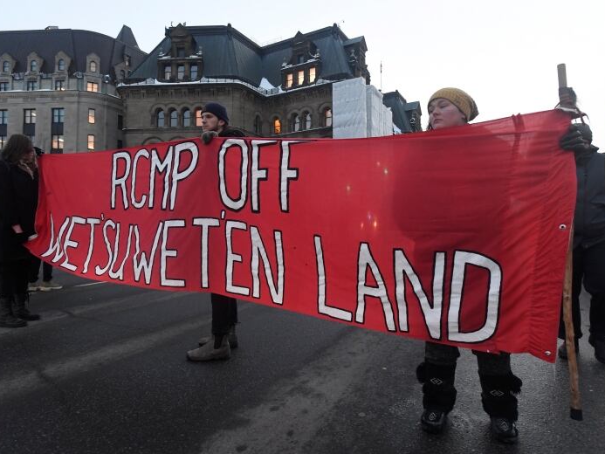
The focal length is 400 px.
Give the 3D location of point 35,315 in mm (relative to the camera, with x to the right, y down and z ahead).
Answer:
(-3293, 1092, 4752)

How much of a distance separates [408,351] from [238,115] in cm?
3477

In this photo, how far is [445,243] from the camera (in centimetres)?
241

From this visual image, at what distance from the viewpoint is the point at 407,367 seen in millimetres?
3456

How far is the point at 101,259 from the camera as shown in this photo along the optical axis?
13.7 ft

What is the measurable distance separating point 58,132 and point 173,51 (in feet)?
61.7

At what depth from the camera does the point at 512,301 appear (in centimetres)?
225

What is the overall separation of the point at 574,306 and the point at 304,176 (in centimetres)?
284

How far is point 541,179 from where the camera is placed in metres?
2.23

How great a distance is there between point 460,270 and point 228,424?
169 centimetres

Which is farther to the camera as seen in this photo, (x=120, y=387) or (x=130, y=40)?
(x=130, y=40)

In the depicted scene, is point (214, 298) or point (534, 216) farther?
point (214, 298)

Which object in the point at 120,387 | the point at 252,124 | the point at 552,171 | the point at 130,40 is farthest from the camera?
the point at 130,40

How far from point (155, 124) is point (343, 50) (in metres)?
19.3

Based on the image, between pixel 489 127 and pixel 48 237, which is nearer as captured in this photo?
pixel 489 127

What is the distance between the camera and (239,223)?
10.7 ft

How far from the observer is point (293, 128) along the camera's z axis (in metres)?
37.5

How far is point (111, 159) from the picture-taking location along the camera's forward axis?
4.35 metres

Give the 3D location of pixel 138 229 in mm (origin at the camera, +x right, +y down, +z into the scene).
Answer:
(-1647, 22, 3904)

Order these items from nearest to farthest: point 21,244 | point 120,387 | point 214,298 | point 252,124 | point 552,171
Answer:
point 552,171 < point 120,387 < point 214,298 < point 21,244 < point 252,124

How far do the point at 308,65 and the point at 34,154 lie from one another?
35.8m

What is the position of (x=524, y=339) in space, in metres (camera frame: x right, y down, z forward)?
(1.21, 0.61, 2.21)

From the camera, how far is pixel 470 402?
110 inches
